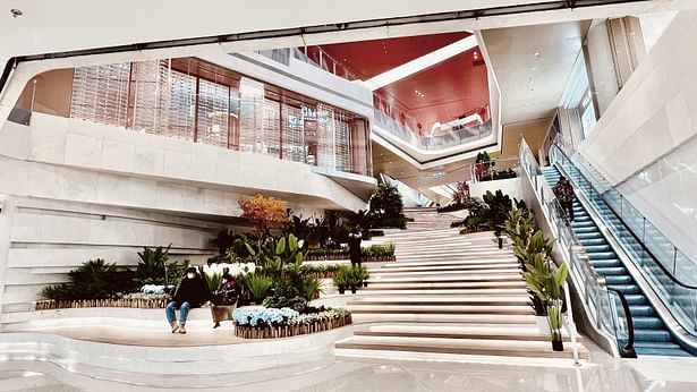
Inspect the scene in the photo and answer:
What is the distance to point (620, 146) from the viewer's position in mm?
9078

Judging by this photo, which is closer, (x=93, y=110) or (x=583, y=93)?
(x=93, y=110)

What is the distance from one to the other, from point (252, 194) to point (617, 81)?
11.0 m

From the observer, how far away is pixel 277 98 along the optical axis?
13.8 m

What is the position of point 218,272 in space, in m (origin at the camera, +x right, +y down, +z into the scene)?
(-2.71, 1.59, 7.89)

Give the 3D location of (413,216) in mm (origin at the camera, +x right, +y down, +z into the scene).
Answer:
(3329, 1080, 19562)

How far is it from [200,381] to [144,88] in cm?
830

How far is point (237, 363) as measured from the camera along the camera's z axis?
5.20 m

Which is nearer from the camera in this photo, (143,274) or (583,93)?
(143,274)

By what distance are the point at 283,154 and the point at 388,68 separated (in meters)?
10.0

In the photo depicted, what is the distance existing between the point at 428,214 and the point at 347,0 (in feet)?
58.3

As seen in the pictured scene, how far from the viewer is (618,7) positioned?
9.11 ft

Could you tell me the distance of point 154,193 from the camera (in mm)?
10180

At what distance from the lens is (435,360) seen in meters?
5.39

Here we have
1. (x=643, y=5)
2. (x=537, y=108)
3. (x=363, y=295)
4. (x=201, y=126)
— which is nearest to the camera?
(x=643, y=5)

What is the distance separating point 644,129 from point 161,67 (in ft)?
39.4

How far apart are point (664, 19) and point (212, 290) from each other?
35.9 ft

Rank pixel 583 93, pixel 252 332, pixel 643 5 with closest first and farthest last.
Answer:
1. pixel 643 5
2. pixel 252 332
3. pixel 583 93

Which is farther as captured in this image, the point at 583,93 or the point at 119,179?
the point at 583,93

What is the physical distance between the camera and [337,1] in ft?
8.99

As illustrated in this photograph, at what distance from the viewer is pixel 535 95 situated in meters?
15.9

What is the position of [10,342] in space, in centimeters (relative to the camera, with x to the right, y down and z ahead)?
(-653, 284, 734)

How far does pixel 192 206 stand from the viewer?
36.1 ft
